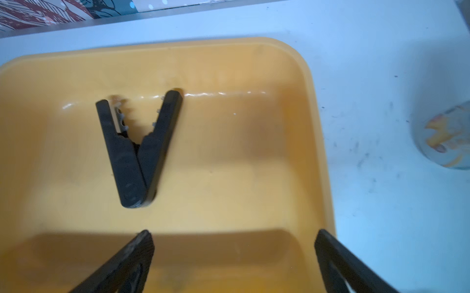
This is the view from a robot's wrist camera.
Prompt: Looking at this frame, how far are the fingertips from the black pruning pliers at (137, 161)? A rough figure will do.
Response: Roughly 6 in.

